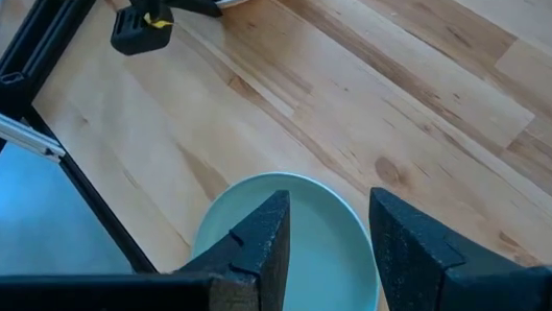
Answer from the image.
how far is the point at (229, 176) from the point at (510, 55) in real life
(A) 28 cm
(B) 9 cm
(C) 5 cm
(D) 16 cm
(A) 28 cm

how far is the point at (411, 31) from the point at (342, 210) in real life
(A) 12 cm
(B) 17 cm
(B) 17 cm

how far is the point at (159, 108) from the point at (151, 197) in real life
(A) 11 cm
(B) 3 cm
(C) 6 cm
(A) 11 cm

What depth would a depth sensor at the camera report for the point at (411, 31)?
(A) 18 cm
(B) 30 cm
(B) 30 cm

